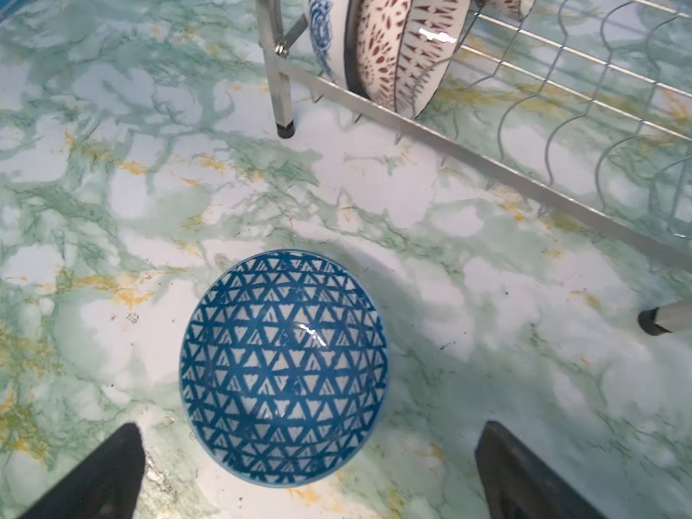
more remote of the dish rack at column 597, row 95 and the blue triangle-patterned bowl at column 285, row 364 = the dish rack
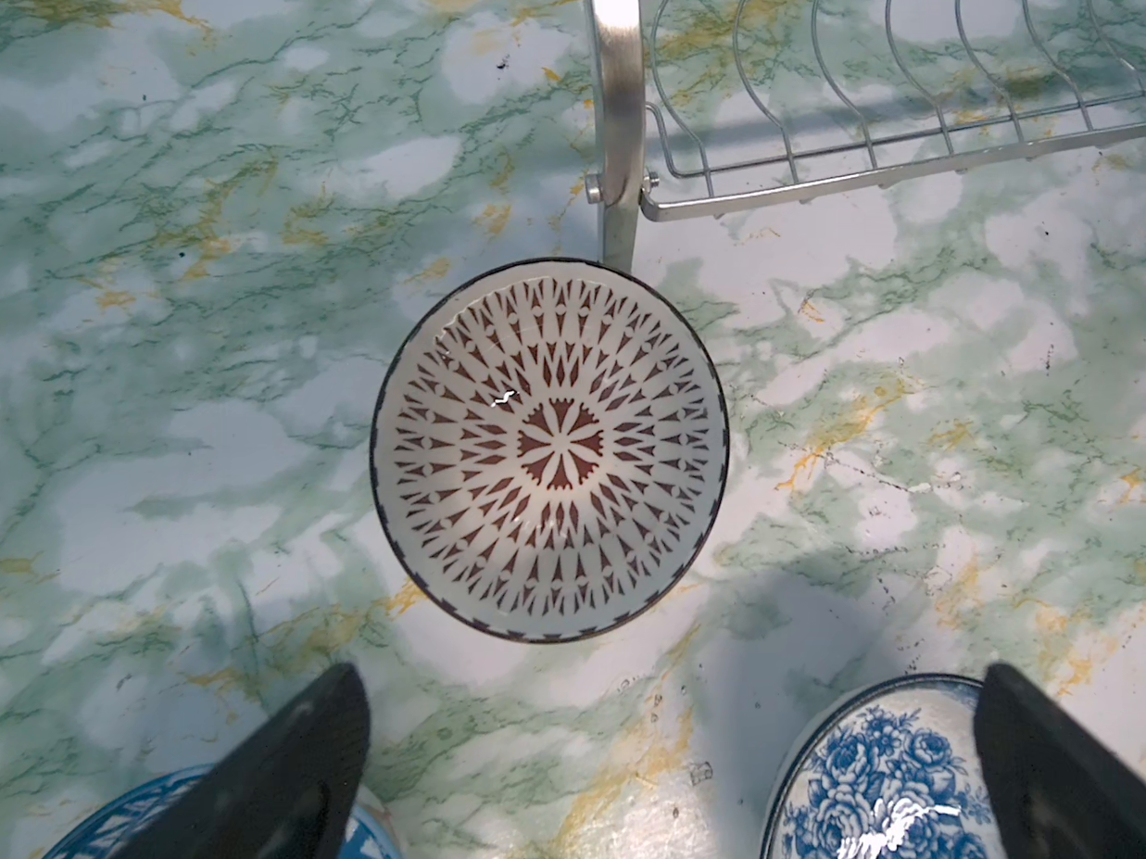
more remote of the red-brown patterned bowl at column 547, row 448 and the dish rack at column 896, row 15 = the dish rack
